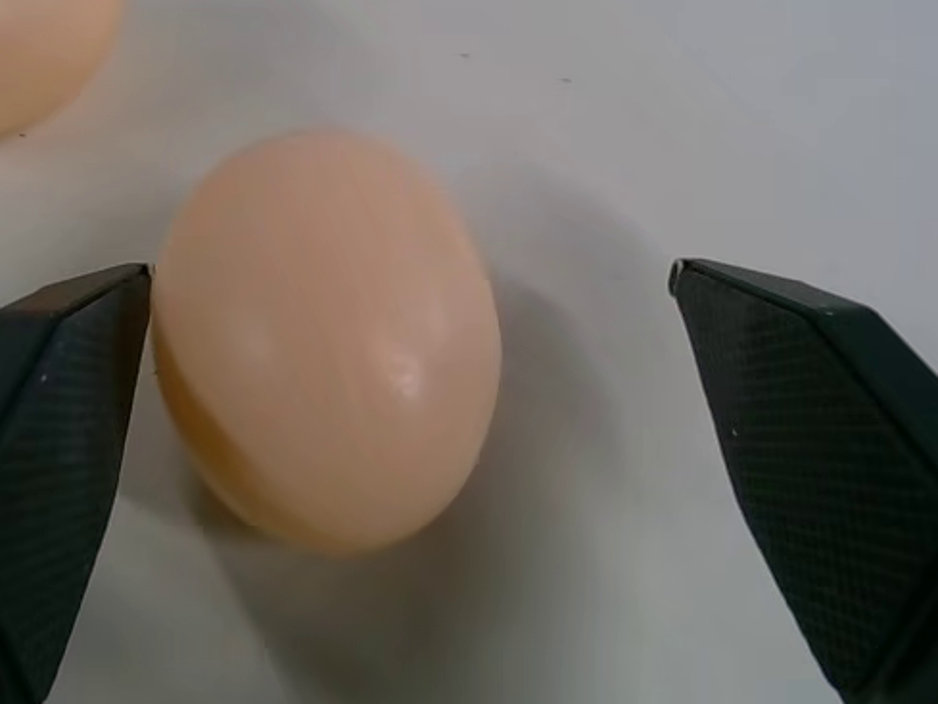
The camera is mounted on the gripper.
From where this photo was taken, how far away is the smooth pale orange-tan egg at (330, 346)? Maybe 7.6cm.
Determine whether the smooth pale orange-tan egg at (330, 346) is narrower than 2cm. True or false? false
